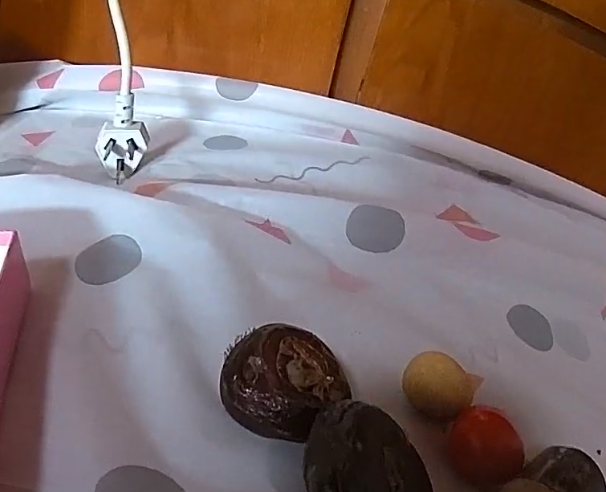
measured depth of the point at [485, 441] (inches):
6.0
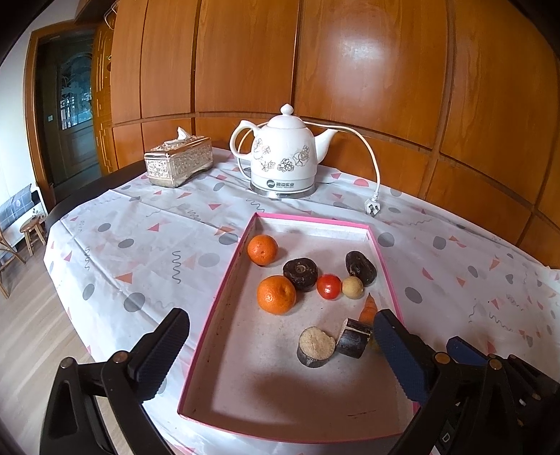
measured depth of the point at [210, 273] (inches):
10.7
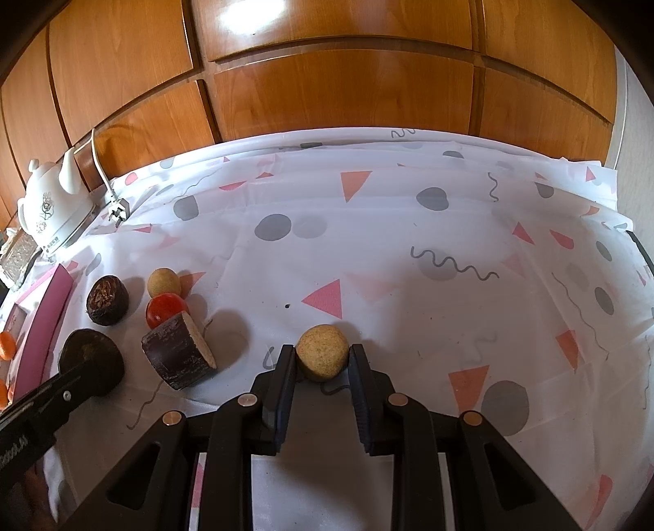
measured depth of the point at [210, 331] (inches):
5.5
